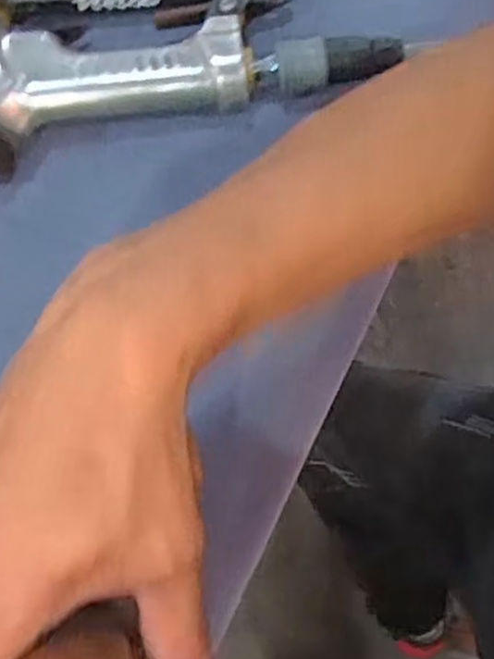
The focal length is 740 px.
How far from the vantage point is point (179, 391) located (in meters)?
0.23

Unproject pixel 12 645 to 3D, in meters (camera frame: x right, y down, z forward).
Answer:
(-0.061, 0.083, 0.213)

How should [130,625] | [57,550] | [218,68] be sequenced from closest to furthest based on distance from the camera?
[57,550]
[130,625]
[218,68]

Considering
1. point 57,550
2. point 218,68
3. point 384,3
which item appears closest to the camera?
point 57,550

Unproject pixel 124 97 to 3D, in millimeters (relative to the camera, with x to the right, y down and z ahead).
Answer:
(-65, -124, 398)

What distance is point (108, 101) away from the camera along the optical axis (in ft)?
1.31

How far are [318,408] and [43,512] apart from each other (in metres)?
0.17

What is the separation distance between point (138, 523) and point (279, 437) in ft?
0.45

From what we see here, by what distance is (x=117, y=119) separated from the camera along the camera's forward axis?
0.41 metres

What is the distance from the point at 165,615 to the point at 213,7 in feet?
1.06

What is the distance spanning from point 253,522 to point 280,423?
0.04 metres

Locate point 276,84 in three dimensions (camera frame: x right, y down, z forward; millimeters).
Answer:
(16, -135, 403)

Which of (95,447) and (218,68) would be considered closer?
(95,447)

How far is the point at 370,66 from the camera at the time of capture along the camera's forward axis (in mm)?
397

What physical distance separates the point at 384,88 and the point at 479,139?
0.04m

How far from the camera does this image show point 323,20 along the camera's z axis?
0.44 metres

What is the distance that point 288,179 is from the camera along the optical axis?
253mm

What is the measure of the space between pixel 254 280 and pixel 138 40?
0.26m

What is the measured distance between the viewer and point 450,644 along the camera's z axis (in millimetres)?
924

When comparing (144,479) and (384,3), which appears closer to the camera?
(144,479)

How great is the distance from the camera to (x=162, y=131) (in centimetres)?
41.0

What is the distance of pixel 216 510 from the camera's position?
34.1cm

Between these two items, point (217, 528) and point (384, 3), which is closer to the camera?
point (217, 528)
